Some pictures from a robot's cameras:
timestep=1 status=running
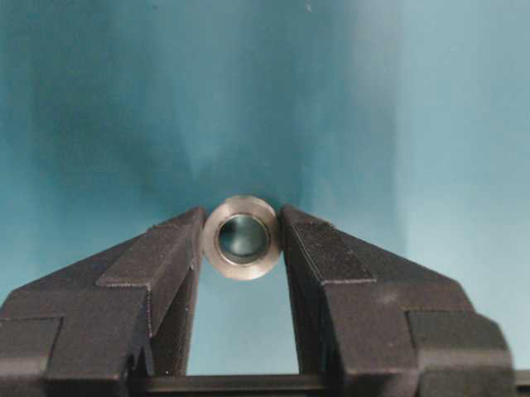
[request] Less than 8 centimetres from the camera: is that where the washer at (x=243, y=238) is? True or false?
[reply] false
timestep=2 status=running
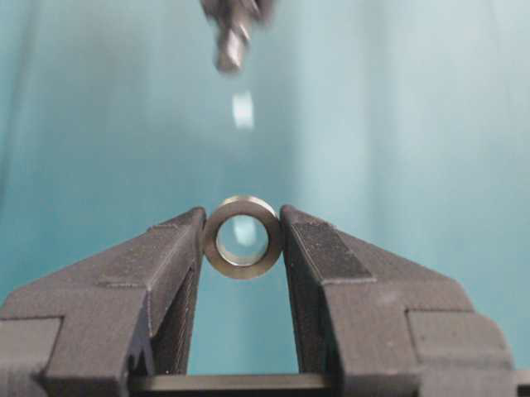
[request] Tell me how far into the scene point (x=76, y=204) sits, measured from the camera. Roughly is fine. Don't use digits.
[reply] thirty-one centimetres
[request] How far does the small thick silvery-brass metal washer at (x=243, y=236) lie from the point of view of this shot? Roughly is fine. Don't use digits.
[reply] thirty-two centimetres
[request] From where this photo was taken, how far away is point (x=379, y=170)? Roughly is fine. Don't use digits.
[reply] thirty-three centimetres
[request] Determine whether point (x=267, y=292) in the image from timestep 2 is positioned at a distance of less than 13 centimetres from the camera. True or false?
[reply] false
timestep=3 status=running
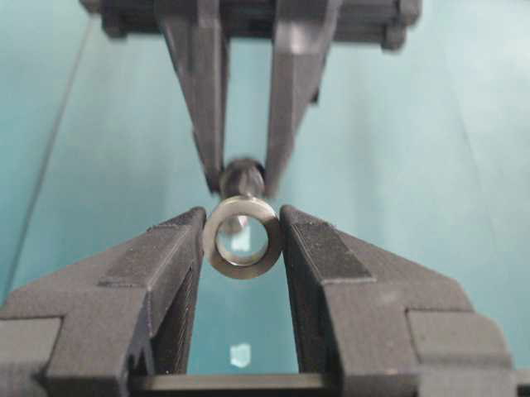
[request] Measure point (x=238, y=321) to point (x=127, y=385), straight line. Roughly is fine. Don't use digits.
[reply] twenty-five centimetres
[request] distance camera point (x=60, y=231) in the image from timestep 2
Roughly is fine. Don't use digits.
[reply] thirty centimetres
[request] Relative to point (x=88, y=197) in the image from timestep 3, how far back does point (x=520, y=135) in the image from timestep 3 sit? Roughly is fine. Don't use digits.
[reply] five centimetres
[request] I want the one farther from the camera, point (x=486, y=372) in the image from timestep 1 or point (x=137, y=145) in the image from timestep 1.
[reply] point (x=137, y=145) in the image from timestep 1
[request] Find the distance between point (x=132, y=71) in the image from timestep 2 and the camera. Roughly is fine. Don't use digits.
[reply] thirty-five centimetres
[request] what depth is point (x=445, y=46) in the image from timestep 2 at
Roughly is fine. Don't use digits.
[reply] thirty-seven centimetres
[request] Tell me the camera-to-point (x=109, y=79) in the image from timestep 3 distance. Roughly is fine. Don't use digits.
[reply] forty-three centimetres
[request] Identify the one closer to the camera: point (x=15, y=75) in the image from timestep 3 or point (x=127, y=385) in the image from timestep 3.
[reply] point (x=127, y=385) in the image from timestep 3
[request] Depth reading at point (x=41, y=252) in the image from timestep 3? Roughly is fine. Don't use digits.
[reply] thirty-four centimetres
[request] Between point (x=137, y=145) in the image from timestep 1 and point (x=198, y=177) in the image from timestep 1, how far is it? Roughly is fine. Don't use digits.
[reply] two centimetres
